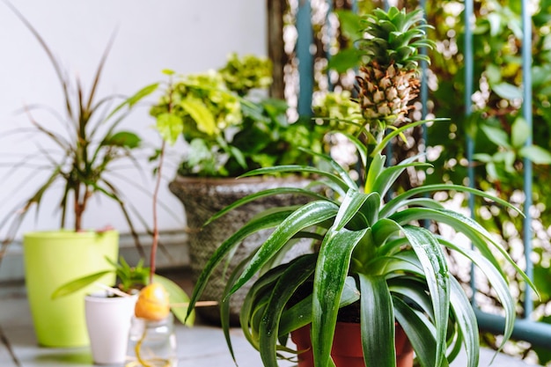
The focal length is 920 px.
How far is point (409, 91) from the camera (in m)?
1.08
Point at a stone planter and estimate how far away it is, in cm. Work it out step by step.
Location: (225, 226)
Endpoints: (202, 316), (239, 179)
Size in the image = √((239 − 202)² + (316 − 179)²) = 142 px
Physical size ≈ 23.0 cm
Depth = focal length × physical size ÷ size in the image = 920 × 23.0 ÷ 142 = 149.0 cm
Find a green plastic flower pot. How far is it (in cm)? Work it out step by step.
Location: (58, 271)
Endpoints: (48, 346), (75, 232)
Size in the image = √((75 − 48)² + (346 − 232)²) = 117 px
Physical size ≈ 18.1 cm
Depth = focal length × physical size ÷ size in the image = 920 × 18.1 ÷ 117 = 142.3 cm
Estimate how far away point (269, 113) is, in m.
1.60
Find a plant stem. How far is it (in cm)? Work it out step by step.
Location: (155, 211)
Endpoints: (150, 282), (164, 139)
Size in the image = √((164 − 150)² + (282 − 139)²) = 144 px
Physical size ≈ 20.9 cm
Depth = focal length × physical size ÷ size in the image = 920 × 20.9 ÷ 144 = 133.5 cm
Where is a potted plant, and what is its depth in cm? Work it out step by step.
Location: (227, 154)
Endpoints: (216, 320), (232, 54)
Size in the image = √((232 − 216)² + (320 − 54)²) = 266 px
Physical size ≈ 44.5 cm
Depth = focal length × physical size ÷ size in the image = 920 × 44.5 ÷ 266 = 153.9 cm
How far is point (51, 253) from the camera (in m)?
1.42
